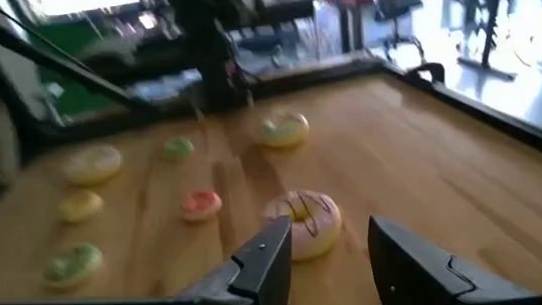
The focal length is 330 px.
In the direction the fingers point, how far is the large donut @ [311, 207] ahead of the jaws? It's 190 millimetres.
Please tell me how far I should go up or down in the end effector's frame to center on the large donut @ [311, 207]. The gripper should go 88 millimetres down.
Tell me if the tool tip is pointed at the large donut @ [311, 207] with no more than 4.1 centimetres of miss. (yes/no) no
